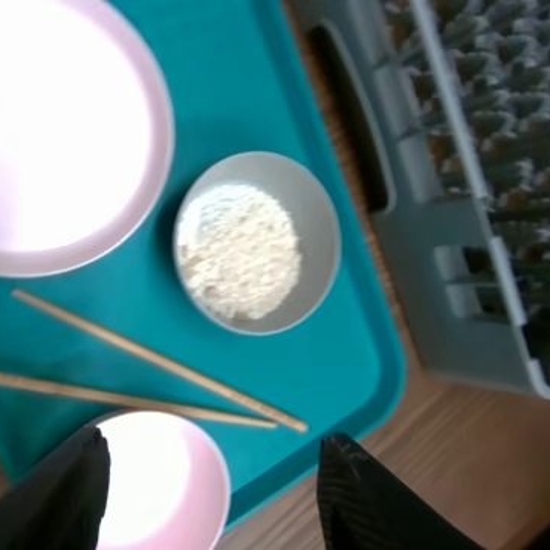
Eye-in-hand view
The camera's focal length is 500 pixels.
- the bowl at (266, 170) camera range (cm): 34.2
- fingertip approach offset of the teal serving tray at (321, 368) (cm): 25.7
- the teal serving tray lateral position vs fingertips (cm; positive means right): +8.6
- the bowl at (266, 170) lateral position vs fingertips (cm; positive means right): +3.6
